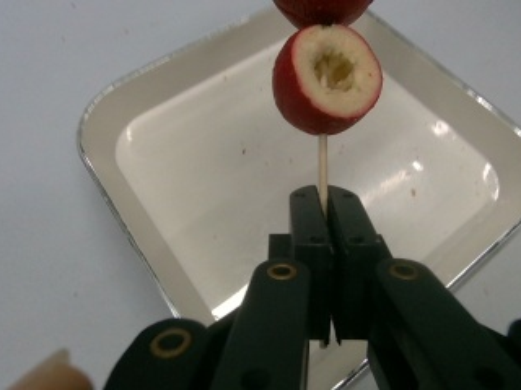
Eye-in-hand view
Does the fruit slice @ (328, 70) measure wider than 1cm across? (yes/no)
Answer:
Yes
Give me the depth of the thin stick @ (323, 135). Answer in centimeters.
Answer:
9.1
I want to know how far the fruit slice @ (328, 70) is from the camera. Answer in centimeters.
Answer:
8.3
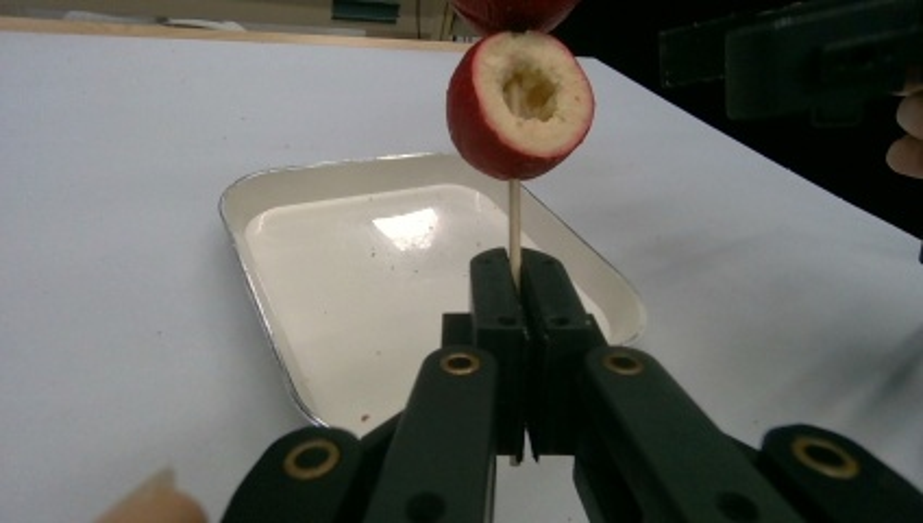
Give me the depth of the white foil-rimmed tray @ (360, 234). Answer in centimeters.
Answer:
22.5
I want to know how far the fruit slice @ (521, 103) is from the camera. Answer in centimeters.
Answer:
8.4
